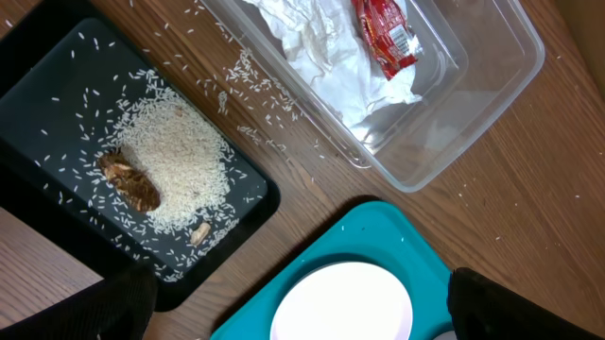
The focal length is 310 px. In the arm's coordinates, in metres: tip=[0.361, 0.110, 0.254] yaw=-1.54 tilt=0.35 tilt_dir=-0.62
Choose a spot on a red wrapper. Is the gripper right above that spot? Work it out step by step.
Red wrapper: at (389, 37)
Where the gripper would land: (254, 162)
Gap right in the image ≈ 0.138 m
Gap up in the image ≈ 0.132 m
Image right, in the arm's axes = (cos(yaw), sin(yaw)) = (cos(-1.54), sin(-1.54)) = (0.031, -1.000)
Image up, in the arm's axes = (-sin(yaw), cos(yaw)) = (1.000, 0.031)
Move = gap right * image right + gap up * image up = 0.138 * (0.031, -1.000) + 0.132 * (1.000, 0.031) = (0.136, -0.134) m
Goal = tip + move = (0.361, 0.110) + (0.136, -0.134) = (0.497, -0.024) m
Length of the move = sqrt(0.136^2 + (-0.134)^2) = 0.191 m
Lined up (within 0.02 m)? 0.191 >= 0.02, so no
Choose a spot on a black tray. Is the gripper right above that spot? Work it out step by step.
Black tray: at (47, 76)
Where the gripper would land: (254, 162)
Gap right in the image ≈ -0.188 m
Gap up in the image ≈ 0.086 m
Image right, in the arm's axes = (cos(yaw), sin(yaw)) = (cos(-1.54), sin(-1.54)) = (0.031, -1.000)
Image up, in the arm's axes = (-sin(yaw), cos(yaw)) = (1.000, 0.031)
Move = gap right * image right + gap up * image up = -0.188 * (0.031, -1.000) + 0.086 * (1.000, 0.031) = (0.080, 0.191) m
Goal = tip + move = (0.361, 0.110) + (0.080, 0.191) = (0.441, 0.301) m
Length of the move = sqrt(0.080^2 + 0.191^2) = 0.207 m
Lined up (within 0.02 m)? 0.207 >= 0.02, so no
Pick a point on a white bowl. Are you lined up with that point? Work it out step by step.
White bowl: at (347, 303)
Where the gripper would land: (254, 162)
Gap right in the image ≈ 0.113 m
Gap up in the image ≈ -0.186 m
Image right, in the arm's axes = (cos(yaw), sin(yaw)) = (cos(-1.54), sin(-1.54)) = (0.031, -1.000)
Image up, in the arm's axes = (-sin(yaw), cos(yaw)) = (1.000, 0.031)
Move = gap right * image right + gap up * image up = 0.113 * (0.031, -1.000) + (-0.186) * (1.000, 0.031) = (-0.182, -0.119) m
Goal = tip + move = (0.361, 0.110) + (-0.182, -0.119) = (0.179, -0.009) m
Length of the move = sqrt((-0.182)^2 + (-0.119)^2) = 0.217 m
Lined up (within 0.02 m)? 0.217 >= 0.02, so no
